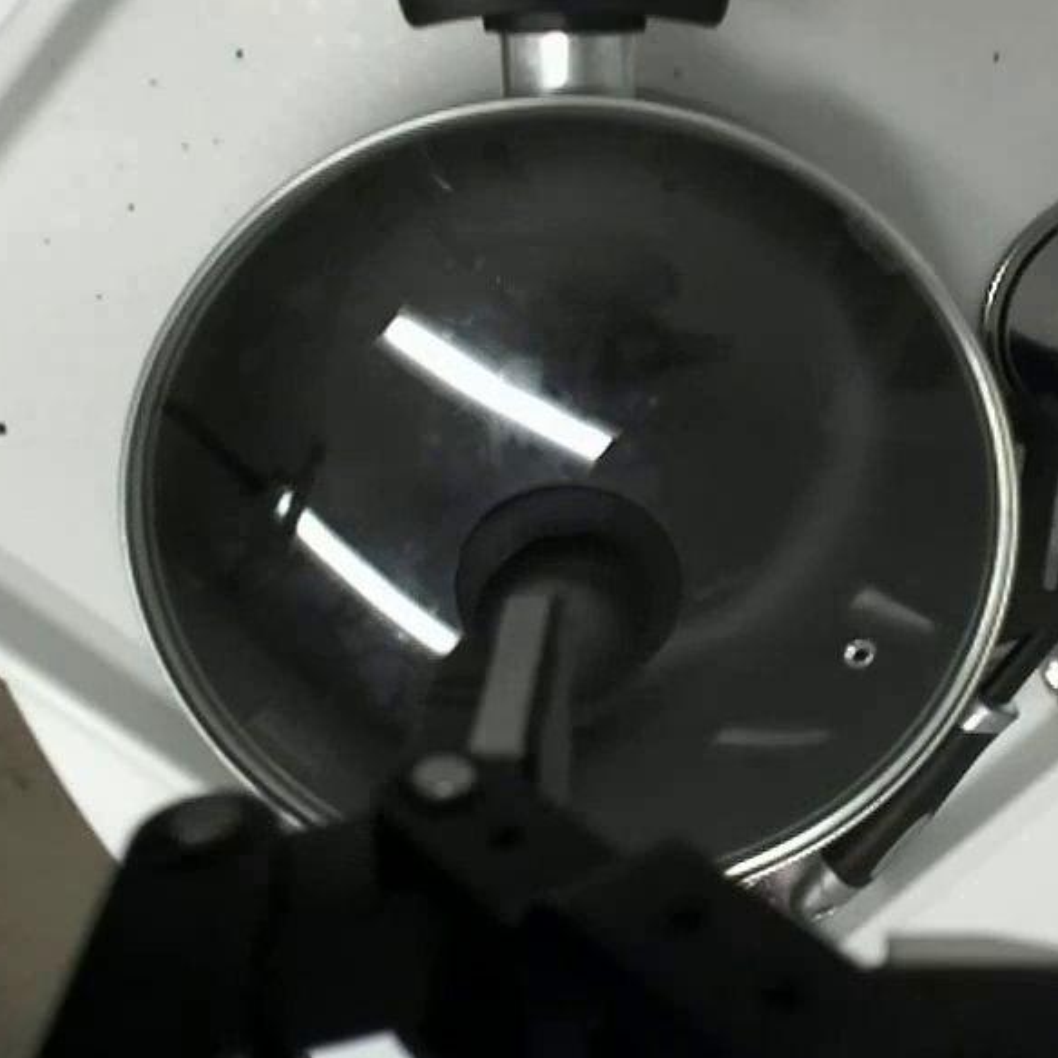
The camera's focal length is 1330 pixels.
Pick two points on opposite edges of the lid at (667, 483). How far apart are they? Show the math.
True span ≈ 24.1 cm
Edges: (138, 413), (1011, 530)
Apparent span = √((1011 - 138)² + (530 - 413)²) = 881 px
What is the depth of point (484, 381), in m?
0.45
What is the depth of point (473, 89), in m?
0.43
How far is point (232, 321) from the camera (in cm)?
37.7
